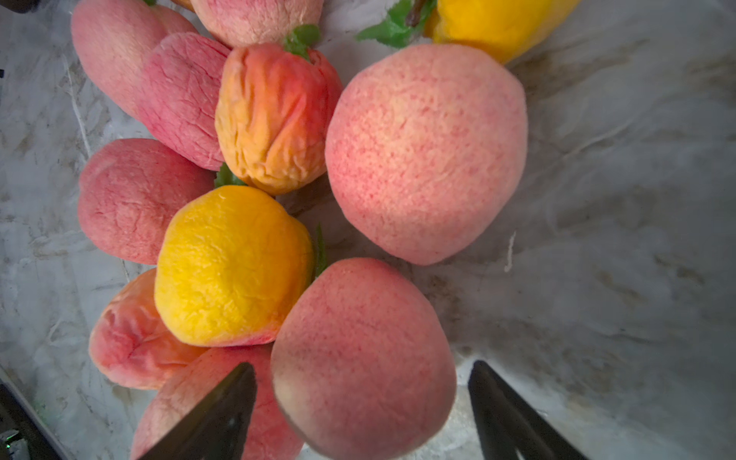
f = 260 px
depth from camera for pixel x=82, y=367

10.0 in from the camera.

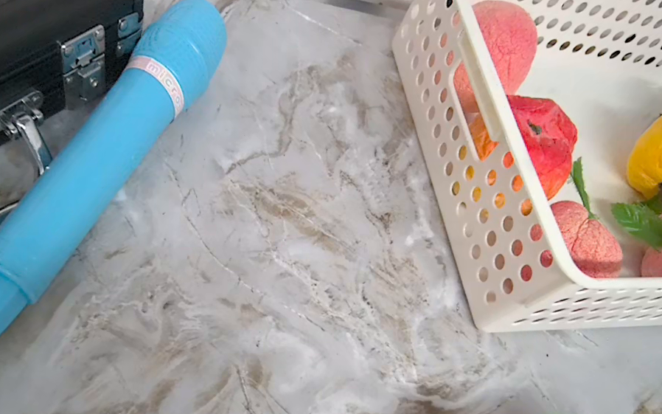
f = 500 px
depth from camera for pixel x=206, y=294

10.4 in from the camera.

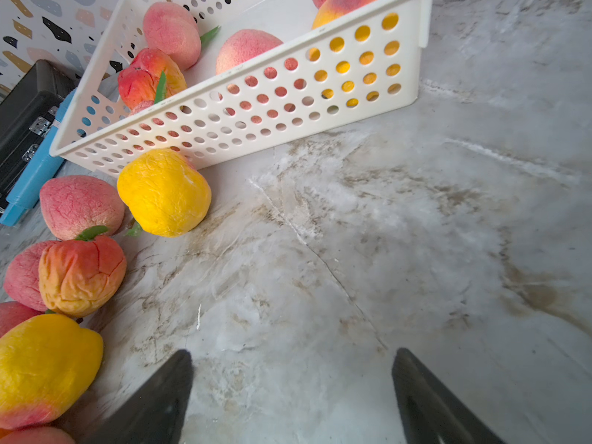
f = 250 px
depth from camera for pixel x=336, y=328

6.2 in from the camera.

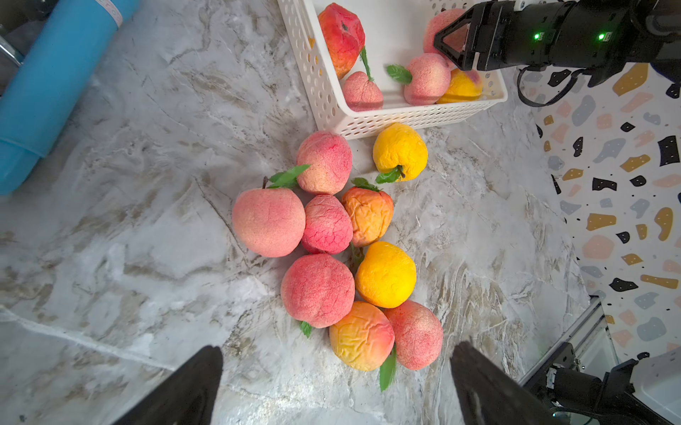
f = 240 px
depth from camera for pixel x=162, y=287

8.7 in from the camera.

